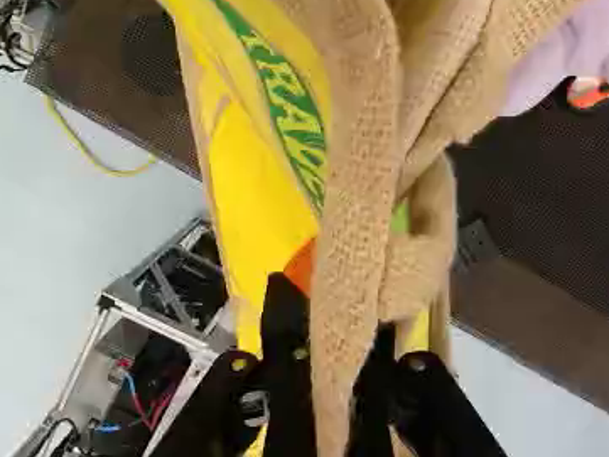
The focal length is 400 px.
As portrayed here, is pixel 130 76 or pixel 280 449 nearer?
pixel 280 449

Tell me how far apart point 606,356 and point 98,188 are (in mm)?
1243

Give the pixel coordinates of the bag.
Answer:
(351, 110)

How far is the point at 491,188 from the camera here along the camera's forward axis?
500mm

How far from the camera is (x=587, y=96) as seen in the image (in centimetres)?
43.9

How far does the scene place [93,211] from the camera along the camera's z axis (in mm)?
1227

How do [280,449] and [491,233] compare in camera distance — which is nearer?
[280,449]

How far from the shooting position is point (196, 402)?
0.120 m

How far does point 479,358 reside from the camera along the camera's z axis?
1284mm

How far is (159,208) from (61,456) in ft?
2.035

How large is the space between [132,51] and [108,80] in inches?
1.82

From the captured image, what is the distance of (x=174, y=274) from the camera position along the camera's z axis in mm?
873

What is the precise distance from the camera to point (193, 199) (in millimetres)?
1197

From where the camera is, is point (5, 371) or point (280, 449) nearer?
point (280, 449)

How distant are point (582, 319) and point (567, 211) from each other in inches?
6.24

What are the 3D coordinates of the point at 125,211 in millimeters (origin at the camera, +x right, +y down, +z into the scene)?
(-525, -51, 1221)

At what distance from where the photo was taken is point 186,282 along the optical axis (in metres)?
0.878

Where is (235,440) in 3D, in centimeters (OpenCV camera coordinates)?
(-2.0, 6.3, 12.8)
